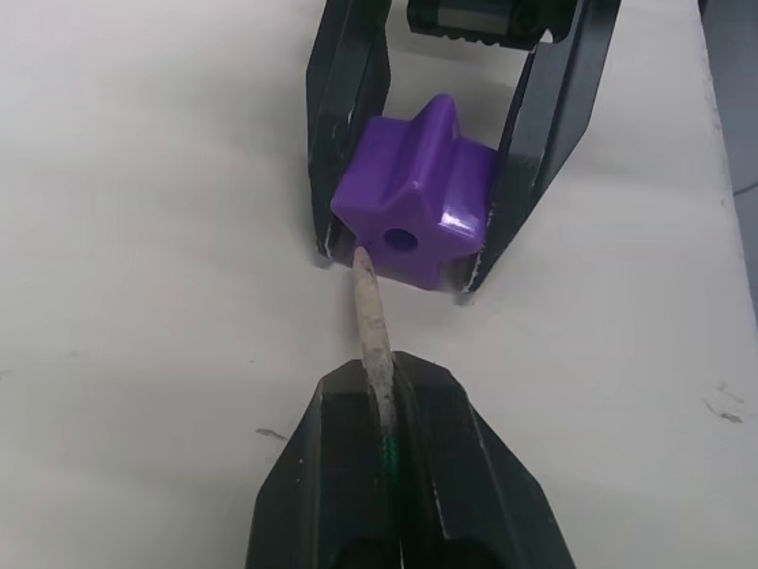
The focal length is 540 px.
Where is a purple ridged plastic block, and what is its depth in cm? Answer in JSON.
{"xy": [410, 198], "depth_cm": 10.8}
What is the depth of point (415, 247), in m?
0.12
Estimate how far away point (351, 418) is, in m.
0.07
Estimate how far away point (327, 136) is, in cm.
12.0
